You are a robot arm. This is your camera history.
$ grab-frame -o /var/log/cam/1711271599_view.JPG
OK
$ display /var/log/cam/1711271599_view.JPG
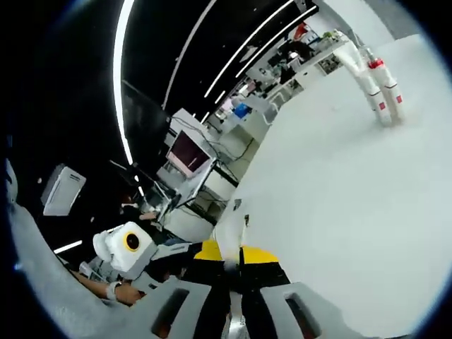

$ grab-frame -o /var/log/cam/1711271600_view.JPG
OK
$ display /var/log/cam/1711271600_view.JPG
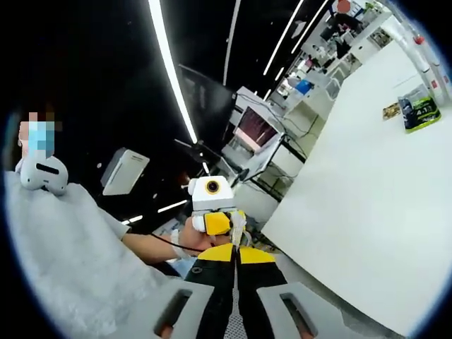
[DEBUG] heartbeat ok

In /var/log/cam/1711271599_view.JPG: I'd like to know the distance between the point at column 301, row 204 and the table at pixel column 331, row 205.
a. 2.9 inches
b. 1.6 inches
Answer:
a
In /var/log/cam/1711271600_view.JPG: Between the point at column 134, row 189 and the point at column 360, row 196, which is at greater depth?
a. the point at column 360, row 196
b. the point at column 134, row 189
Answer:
b
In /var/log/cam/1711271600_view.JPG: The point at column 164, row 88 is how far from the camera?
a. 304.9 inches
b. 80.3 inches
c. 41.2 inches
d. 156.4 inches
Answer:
b
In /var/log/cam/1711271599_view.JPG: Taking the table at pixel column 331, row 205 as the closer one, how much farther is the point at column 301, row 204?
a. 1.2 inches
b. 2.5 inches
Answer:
b
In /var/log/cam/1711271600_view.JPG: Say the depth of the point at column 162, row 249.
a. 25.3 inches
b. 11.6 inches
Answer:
b
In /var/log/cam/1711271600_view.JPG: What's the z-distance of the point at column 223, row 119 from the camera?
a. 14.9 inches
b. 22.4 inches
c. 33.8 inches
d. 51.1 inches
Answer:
c
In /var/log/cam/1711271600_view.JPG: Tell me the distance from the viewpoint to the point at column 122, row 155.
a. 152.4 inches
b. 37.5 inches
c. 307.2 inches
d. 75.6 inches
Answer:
d
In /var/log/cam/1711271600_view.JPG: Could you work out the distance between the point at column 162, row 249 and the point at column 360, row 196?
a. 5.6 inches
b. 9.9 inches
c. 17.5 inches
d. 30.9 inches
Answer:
c
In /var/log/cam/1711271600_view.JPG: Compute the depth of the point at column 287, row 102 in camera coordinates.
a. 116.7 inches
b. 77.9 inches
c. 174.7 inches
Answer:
a
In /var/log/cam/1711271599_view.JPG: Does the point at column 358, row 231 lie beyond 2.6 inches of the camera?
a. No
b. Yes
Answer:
b
